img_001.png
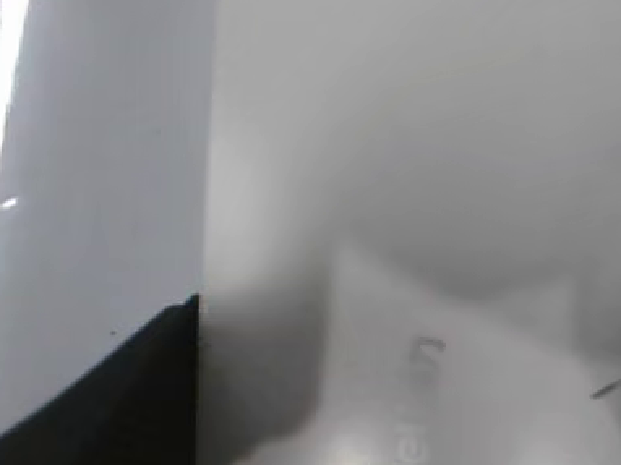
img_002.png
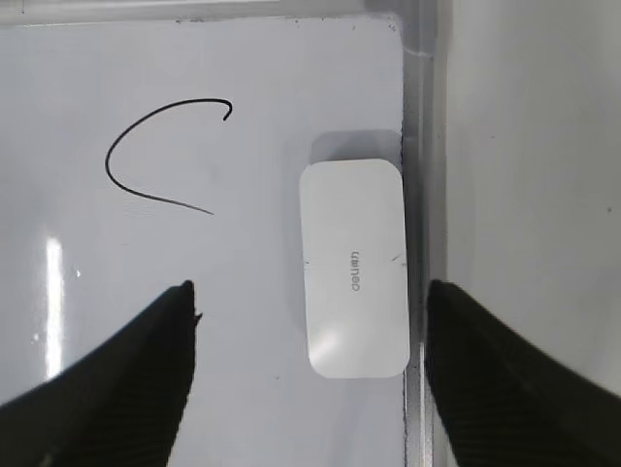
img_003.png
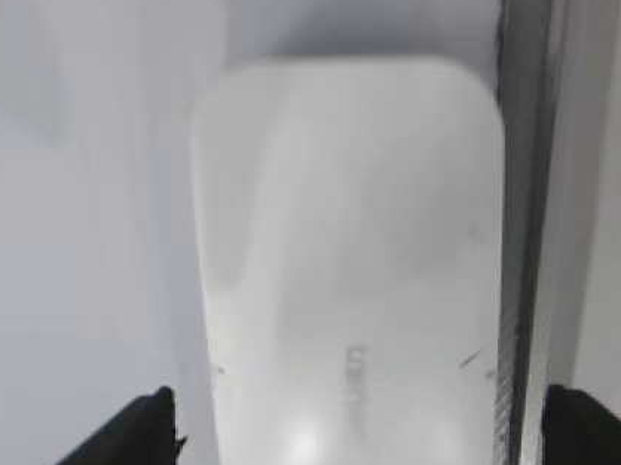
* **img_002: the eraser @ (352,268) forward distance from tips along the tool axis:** 149 millimeters
